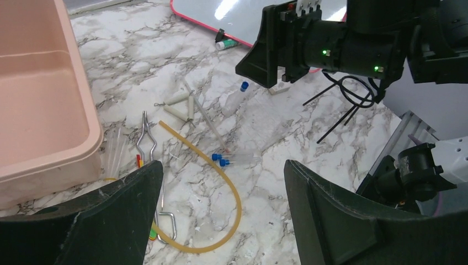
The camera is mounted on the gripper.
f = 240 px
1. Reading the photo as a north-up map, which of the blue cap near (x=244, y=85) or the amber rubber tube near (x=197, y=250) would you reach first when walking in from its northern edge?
The blue cap.
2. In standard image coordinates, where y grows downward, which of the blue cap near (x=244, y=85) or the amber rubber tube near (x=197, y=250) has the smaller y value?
The blue cap.
